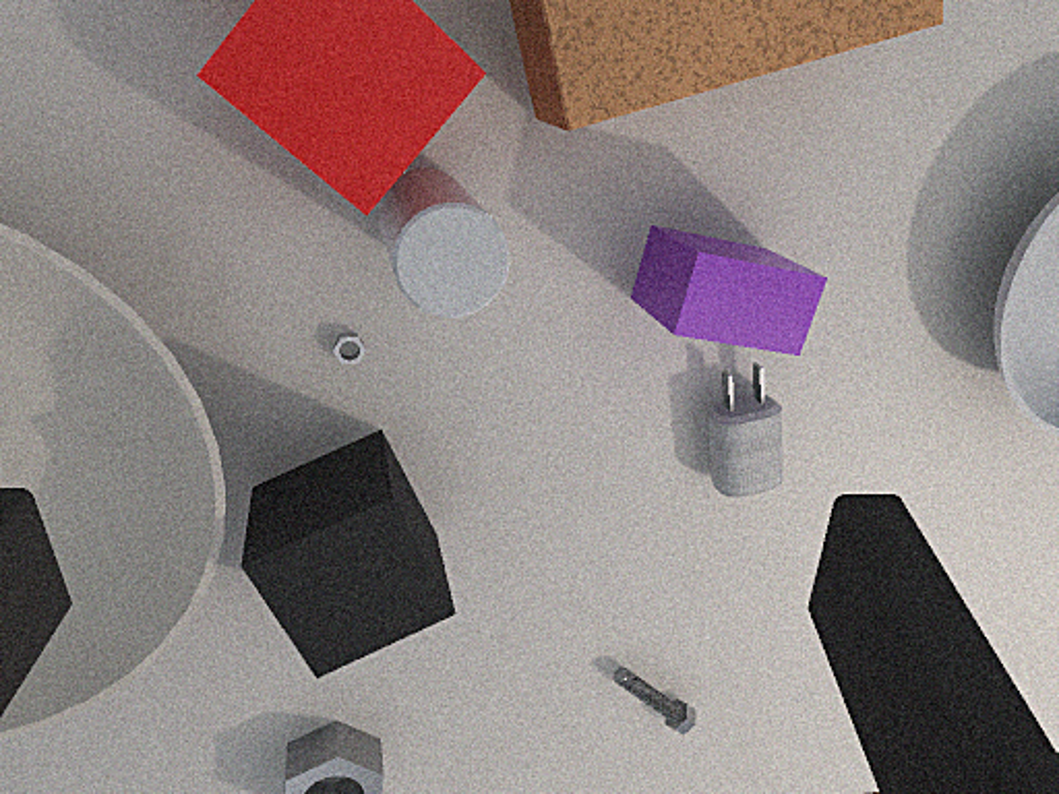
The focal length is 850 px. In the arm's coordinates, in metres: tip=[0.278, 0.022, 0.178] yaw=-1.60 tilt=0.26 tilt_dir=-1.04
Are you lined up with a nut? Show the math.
Nut: pixel (348, 358)
Going straight down, the gripper lands at: (362, 225)
Gap right in the image ≈ -0.008 m
Gap up in the image ≈ -0.045 m
Image right, in the arm's axes = (cos(yaw), sin(yaw)) = (cos(-1.60), sin(-1.60)) = (-0.029, -1.000)
Image up, in the arm's axes = (-sin(yaw), cos(yaw)) = (1.000, -0.029)
Move = gap right × image right + gap up × image up = -0.008 × (-0.029, -1.000) + (-0.045) × (1.000, -0.029) = (-0.045, 0.009) m
New position = tip + move = (0.278, 0.022) + (-0.045, 0.009) = (0.233, 0.031) m
Distance to move = √((-0.045)² + 0.009²) = 0.046 m
Lined up (within 0.02 m)? 0.046 ≥ 0.02, so no
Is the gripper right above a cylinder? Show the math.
Cylinder: pixel (441, 245)
Going straight down, the gripper lands at: (362, 225)
Gap right in the image ≈ 0.018 m
Gap up in the image ≈ 0.008 m, ignoring height (the point only appears below the landing spot because of the viewpoint)
Image right, in the arm's axes = (cos(yaw), sin(yaw)) = (cos(-1.60), sin(-1.60)) = (-0.029, -1.000)
Image up, in the arm's axes = (-sin(yaw), cos(yaw)) = (1.000, -0.029)
Move = gap right × image right + gap up × image up = 0.018 × (-0.029, -1.000) + 0.008 × (1.000, -0.029) = (0.007, -0.018) m
New position = tip + move = (0.278, 0.022) + (0.007, -0.018) = (0.285, 0.004) m
Distance to move = √(0.007² + (-0.018)²) = 0.019 m
Lined up (within 0.02 m)? 0.019 < 0.02, so yes
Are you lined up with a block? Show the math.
Block: pixel (344, 85)
Going straight down, the gripper lands at: (362, 225)
Gap right in the image ≈ -0.004 m
Gap up in the image ≈ 0.046 m
Image right, in the arm's axes = (cos(yaw), sin(yaw)) = (cos(-1.60), sin(-1.60)) = (-0.029, -1.000)
Image up, in the arm's axes = (-sin(yaw), cos(yaw)) = (1.000, -0.029)
Move = gap right × image right + gap up × image up = -0.004 × (-0.029, -1.000) + 0.046 × (1.000, -0.029) = (0.046, 0.003) m
New position = tip + move = (0.278, 0.022) + (0.046, 0.003) = (0.324, 0.025) m
Distance to move = √(0.046² + 0.003²) = 0.046 m
Lined up (within 0.02 m)? 0.046 ≥ 0.02, so no
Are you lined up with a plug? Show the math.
Plug: pixel (745, 439)
Going straight down, the gripper lands at: (362, 225)
Gap right in the image ≈ 0.136 m
Gap up in the image ≈ -0.081 m
Image right, in the arm's axes = (cos(yaw), sin(yaw)) = (cos(-1.60), sin(-1.60)) = (-0.029, -1.000)
Image up, in the arm's axes = (-sin(yaw), cos(yaw)) = (1.000, -0.029)
Move = gap right × image right + gap up × image up = 0.136 × (-0.029, -1.000) + (-0.081) × (1.000, -0.029) = (-0.085, -0.134) m
New position = tip + move = (0.278, 0.022) + (-0.085, -0.134) = (0.193, -0.112) m
Distance to move = √((-0.085)² + (-0.134)²) = 0.159 m
Lined up (within 0.02 m)? 0.159 ≥ 0.02, so no
